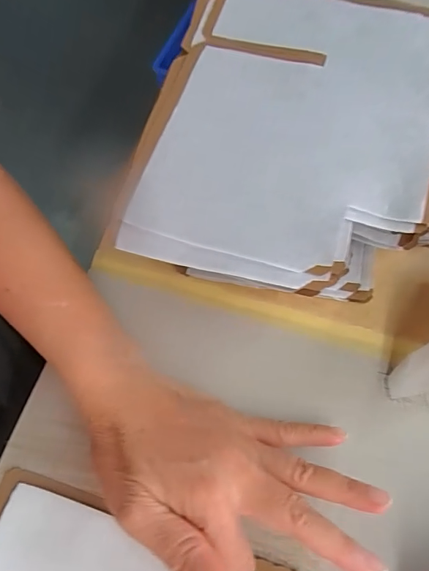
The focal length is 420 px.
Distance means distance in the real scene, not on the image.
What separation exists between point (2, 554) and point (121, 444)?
11.0 centimetres

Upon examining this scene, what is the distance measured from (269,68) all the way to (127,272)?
0.187m

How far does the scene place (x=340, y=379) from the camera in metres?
0.281

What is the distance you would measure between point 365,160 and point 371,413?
16.8 centimetres

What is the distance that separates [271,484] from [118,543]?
0.330 ft

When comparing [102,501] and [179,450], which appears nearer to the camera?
[179,450]

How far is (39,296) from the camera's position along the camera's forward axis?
0.813 ft

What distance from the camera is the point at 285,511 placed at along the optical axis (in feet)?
0.711

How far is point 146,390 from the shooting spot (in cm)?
24.2

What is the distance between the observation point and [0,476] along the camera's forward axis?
26.3cm

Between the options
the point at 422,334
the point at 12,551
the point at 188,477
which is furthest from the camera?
the point at 422,334

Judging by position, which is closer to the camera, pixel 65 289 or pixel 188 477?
pixel 188 477

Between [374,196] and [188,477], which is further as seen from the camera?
[374,196]

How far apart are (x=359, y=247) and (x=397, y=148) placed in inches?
2.76

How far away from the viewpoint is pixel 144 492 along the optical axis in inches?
8.10

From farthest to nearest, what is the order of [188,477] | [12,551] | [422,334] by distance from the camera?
[422,334] → [12,551] → [188,477]

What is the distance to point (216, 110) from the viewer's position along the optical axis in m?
0.308

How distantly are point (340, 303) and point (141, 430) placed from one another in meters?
0.166

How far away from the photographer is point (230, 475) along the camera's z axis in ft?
0.714

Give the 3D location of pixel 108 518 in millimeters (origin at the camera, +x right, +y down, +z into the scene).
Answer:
(-65, 143, 250)

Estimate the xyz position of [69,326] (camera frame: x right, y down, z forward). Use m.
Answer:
(-0.087, 0.025, 0.247)

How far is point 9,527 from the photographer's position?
249 millimetres

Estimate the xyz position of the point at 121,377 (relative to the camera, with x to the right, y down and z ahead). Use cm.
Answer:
(-5.4, 5.4, 24.1)
